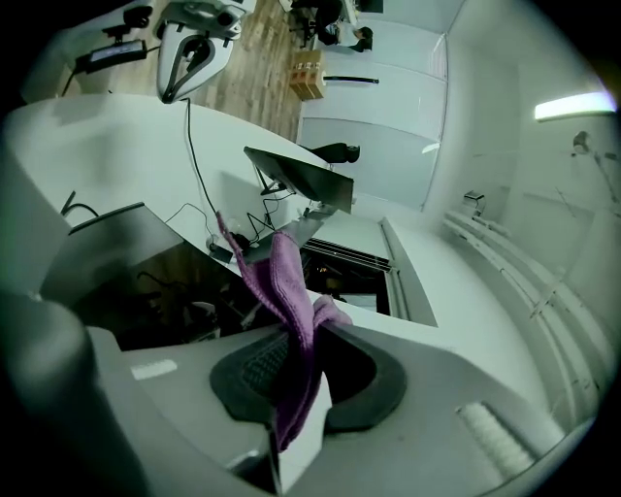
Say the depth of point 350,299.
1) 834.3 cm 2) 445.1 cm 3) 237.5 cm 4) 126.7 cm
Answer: 4
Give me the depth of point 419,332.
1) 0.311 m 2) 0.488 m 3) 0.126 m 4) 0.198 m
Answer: 2
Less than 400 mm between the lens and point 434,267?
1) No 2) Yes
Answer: 1
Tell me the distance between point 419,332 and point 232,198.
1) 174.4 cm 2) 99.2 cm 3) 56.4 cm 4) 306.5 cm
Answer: 2
